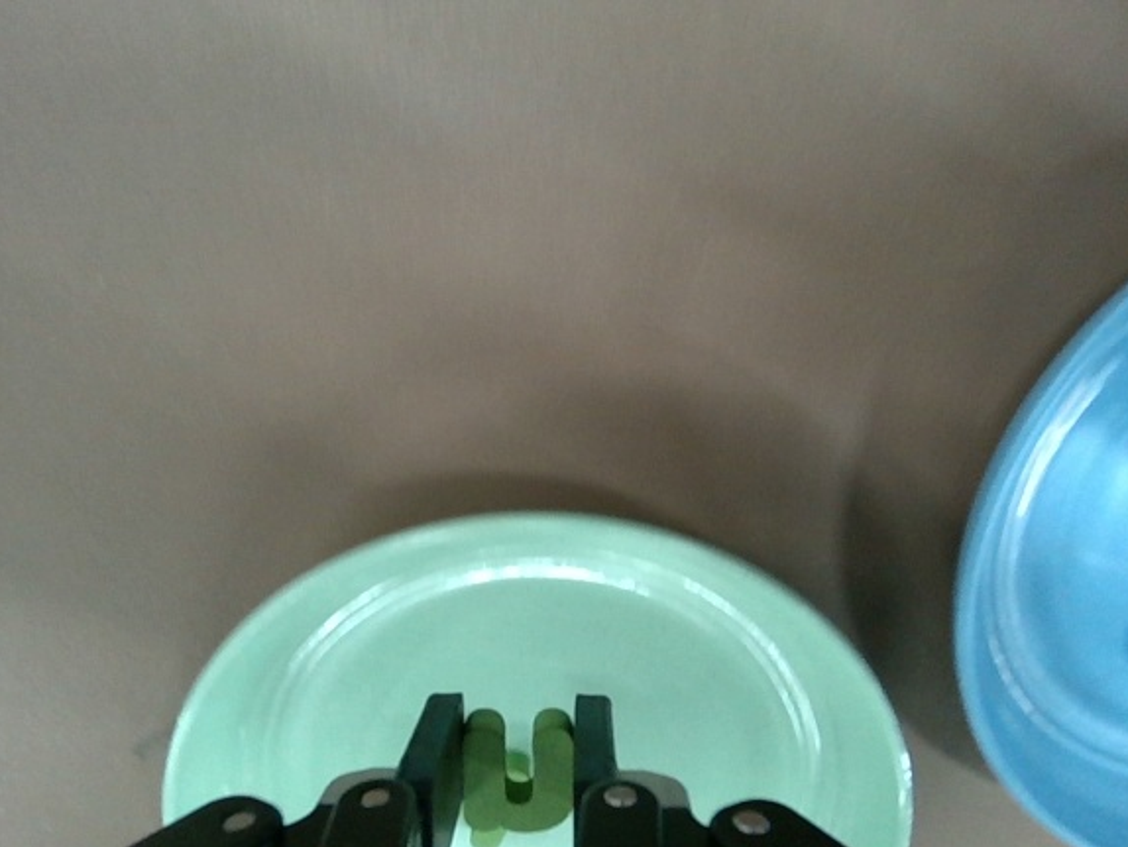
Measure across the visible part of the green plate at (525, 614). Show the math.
Physical size ≈ 16.3 cm
Edge pixels: (215, 656), (889, 707)
Apparent size = √((889 − 215)² + (707 − 656)²) = 676 px
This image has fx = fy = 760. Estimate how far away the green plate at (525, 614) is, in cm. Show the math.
Depth = focal length × physical size ÷ apparent size = 760 × 16.3 ÷ 676 = 18.3 cm
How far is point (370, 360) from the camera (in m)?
0.185
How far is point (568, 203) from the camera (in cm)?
17.3
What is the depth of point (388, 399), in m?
0.188
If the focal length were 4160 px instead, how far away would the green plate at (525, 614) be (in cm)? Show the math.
Depth = focal length × physical size ÷ apparent size = 4160 × 16.3 ÷ 676 = 100.3 cm
